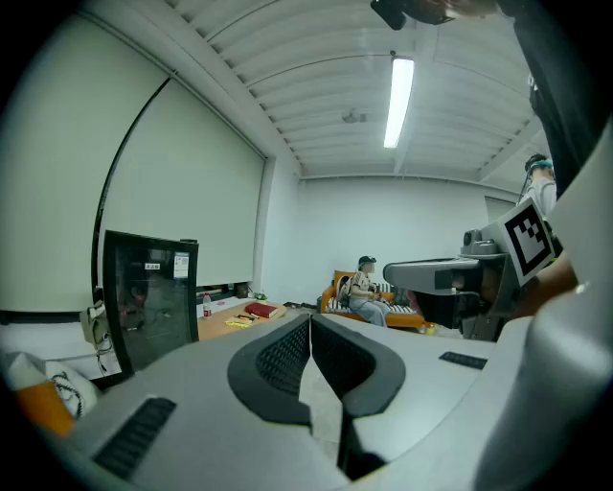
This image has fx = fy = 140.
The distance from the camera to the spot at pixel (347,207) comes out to 271 centimeters.
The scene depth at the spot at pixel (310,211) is 290 centimeters.
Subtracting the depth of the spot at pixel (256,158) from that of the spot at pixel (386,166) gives 50 centimeters.
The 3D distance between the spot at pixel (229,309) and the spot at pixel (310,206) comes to 234 centimeters.
